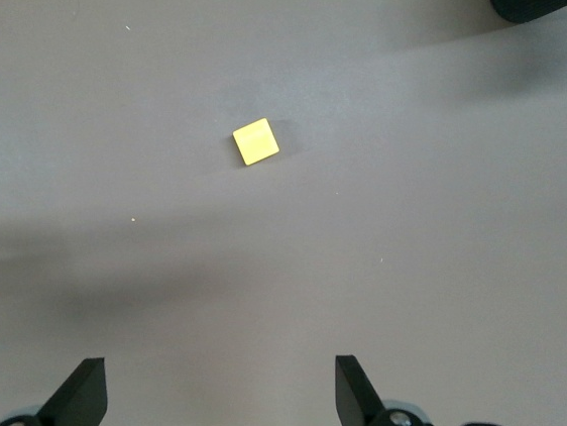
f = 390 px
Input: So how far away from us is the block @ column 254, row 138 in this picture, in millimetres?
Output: about 535 millimetres
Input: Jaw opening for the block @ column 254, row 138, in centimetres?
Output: about 5.0 centimetres
